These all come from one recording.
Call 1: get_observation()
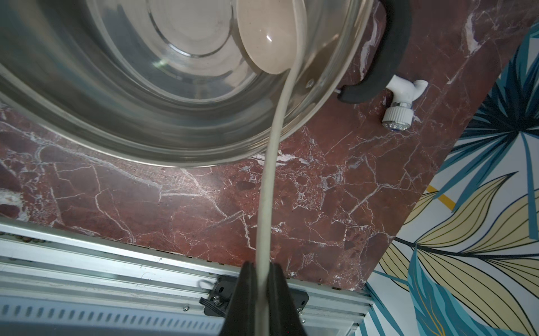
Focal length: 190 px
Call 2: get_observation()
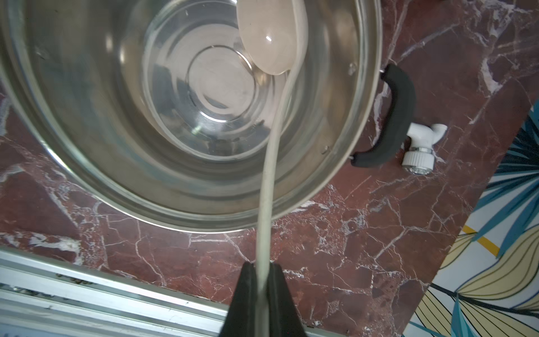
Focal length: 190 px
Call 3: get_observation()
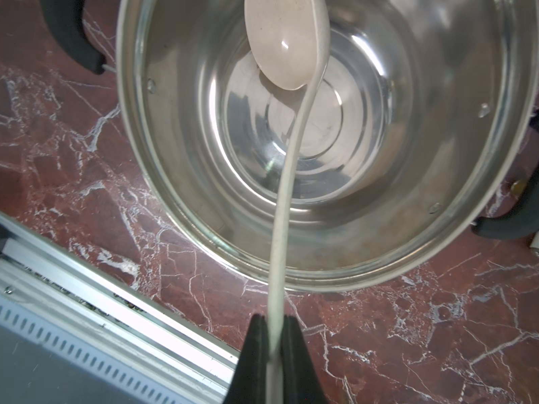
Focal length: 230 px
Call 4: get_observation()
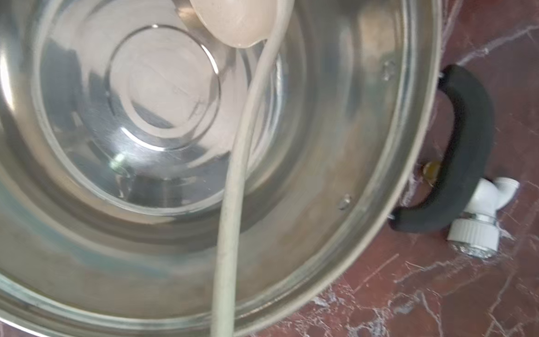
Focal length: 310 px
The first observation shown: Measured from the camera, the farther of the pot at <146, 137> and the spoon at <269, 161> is the pot.
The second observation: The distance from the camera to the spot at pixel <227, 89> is 25 cm.
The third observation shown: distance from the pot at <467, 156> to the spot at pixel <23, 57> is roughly 44 cm
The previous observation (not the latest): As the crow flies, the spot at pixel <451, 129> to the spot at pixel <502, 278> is 24 cm.
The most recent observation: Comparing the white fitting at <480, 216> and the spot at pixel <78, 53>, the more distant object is the white fitting at <480, 216>.
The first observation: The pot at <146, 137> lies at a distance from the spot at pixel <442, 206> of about 59 cm.
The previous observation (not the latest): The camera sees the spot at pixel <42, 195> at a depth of 28 cm.
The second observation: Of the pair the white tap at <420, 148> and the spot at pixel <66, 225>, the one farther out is the white tap at <420, 148>.
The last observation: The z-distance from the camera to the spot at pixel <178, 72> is 24 cm.
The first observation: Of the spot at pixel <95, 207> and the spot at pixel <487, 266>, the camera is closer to the spot at pixel <95, 207>.
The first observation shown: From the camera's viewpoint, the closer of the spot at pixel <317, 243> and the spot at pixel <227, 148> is the spot at pixel <227, 148>.
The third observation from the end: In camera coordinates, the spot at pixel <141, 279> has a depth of 27 cm.
